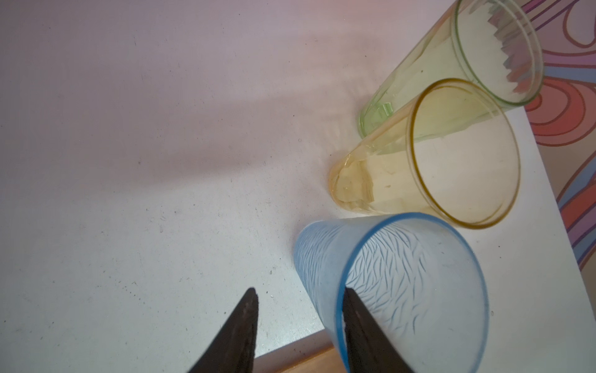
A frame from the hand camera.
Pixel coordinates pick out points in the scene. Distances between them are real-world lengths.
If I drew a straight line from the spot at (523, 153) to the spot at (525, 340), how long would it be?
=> 26.5 cm.
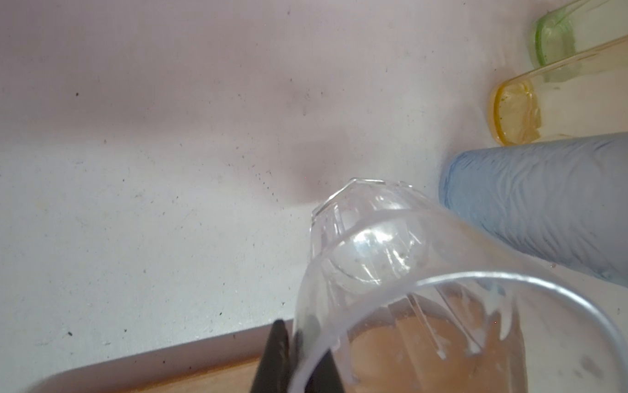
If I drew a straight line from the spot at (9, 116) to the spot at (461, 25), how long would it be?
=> 31.9 cm.
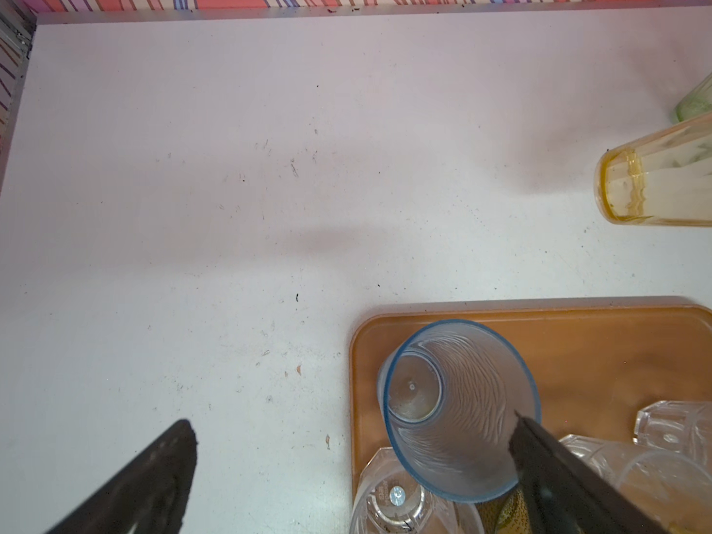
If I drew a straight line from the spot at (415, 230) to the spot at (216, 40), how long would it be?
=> 33.4 cm.
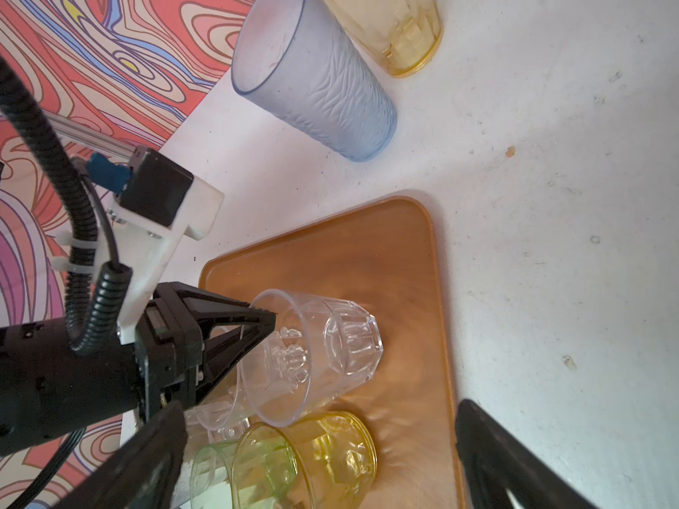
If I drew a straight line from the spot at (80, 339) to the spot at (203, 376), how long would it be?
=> 8.2 cm.
